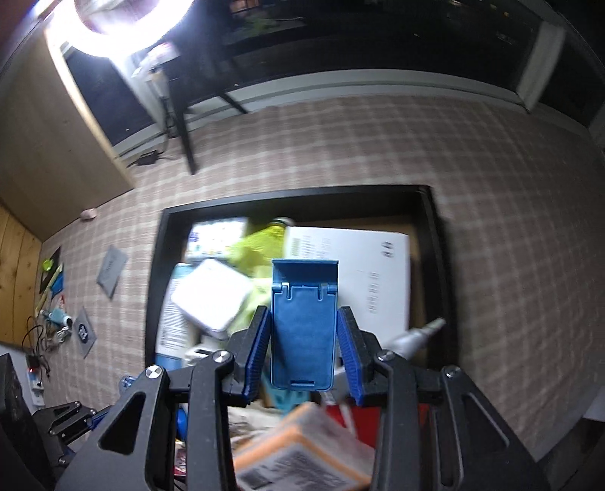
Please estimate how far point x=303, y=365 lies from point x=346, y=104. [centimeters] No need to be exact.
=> Best guess: 39 cm.
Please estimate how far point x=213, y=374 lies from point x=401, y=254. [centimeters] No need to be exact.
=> Best guess: 19 cm.
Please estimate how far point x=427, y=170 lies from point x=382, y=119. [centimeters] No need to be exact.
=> Best guess: 12 cm.
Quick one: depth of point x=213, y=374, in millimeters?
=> Estimated at 66 mm.
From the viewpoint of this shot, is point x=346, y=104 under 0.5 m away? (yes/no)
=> yes
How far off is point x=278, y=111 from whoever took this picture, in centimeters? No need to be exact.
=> I'd estimate 35 cm.
